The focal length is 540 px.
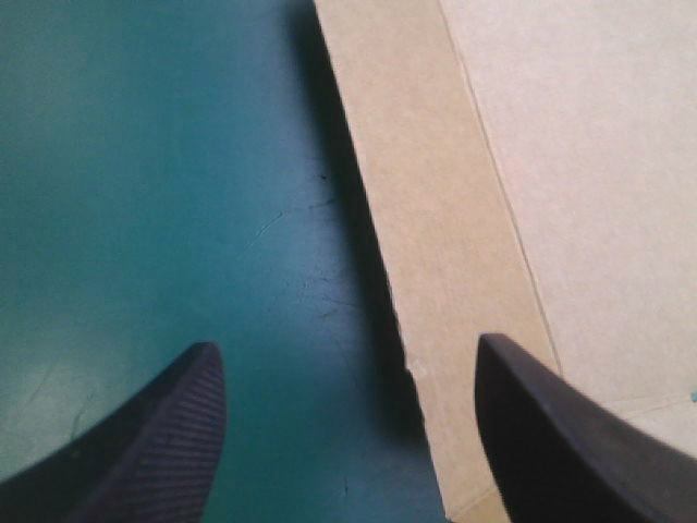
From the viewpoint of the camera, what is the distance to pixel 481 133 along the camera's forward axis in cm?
27.0

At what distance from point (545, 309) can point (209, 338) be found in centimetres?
15.5

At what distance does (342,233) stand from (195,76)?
0.108 m

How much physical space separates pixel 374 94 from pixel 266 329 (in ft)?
0.398

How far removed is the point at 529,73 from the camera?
282 millimetres

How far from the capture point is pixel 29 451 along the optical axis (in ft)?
0.737

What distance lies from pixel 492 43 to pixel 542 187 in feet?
0.267

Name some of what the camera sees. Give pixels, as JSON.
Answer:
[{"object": "box", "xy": [436, 217]}]

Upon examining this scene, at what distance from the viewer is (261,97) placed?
0.883 feet

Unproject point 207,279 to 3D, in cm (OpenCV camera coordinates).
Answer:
(-6.2, 2.1, 24.6)

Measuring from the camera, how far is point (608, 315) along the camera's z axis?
25.7 cm

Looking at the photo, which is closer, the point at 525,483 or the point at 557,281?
the point at 525,483

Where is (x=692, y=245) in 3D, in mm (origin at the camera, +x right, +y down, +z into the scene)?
(171, 6, 268)

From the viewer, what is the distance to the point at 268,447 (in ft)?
0.764

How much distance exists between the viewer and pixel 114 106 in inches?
10.31

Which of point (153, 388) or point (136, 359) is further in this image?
point (136, 359)

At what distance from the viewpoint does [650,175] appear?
27.4 centimetres
